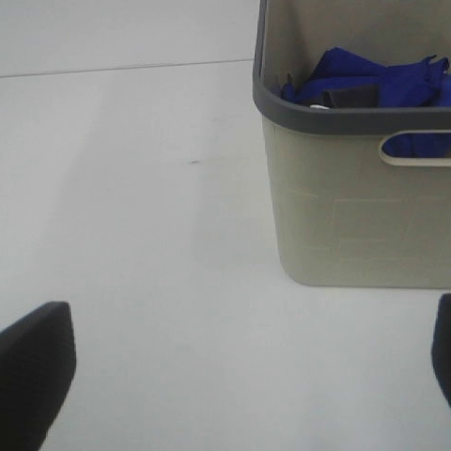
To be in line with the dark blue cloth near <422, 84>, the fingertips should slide 16.9 cm right.
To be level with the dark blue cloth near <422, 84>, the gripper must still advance 35.1 cm.
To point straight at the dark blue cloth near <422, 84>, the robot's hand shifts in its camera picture up.
